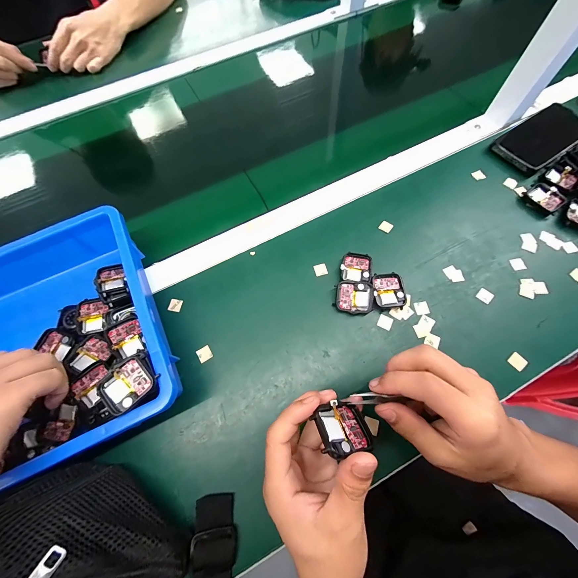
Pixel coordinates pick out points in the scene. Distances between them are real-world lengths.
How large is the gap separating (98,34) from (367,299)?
738 mm

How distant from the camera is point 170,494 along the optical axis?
9.87 inches

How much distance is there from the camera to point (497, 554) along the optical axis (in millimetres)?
312

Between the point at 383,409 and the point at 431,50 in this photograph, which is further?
the point at 431,50

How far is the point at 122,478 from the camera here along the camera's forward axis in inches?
9.37

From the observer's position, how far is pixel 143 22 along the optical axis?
0.584 meters

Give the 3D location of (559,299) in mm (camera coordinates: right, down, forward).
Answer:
(327, 12, 310)

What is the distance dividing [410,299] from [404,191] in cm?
16.3

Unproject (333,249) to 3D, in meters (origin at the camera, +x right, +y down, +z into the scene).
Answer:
(0.060, -0.053, 0.346)

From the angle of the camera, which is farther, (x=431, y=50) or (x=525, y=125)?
(x=431, y=50)

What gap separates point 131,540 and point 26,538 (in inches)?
2.74

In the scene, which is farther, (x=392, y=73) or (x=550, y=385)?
(x=392, y=73)

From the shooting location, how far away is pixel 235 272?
0.339 meters

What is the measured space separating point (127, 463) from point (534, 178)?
0.635 metres

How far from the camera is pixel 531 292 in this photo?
31.4 cm

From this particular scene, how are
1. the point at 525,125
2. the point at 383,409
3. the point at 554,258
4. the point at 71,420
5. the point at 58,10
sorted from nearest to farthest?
the point at 383,409 → the point at 71,420 → the point at 554,258 → the point at 525,125 → the point at 58,10

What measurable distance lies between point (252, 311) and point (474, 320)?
26.8 cm

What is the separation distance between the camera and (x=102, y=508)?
0.212 metres

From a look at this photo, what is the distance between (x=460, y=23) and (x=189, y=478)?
5.051 ft

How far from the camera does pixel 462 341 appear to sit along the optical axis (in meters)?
0.297

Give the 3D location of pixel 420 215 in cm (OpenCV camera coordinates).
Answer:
(18.5, -10.3, 36.0)

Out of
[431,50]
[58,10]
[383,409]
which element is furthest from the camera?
[431,50]

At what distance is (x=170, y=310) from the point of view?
0.322m
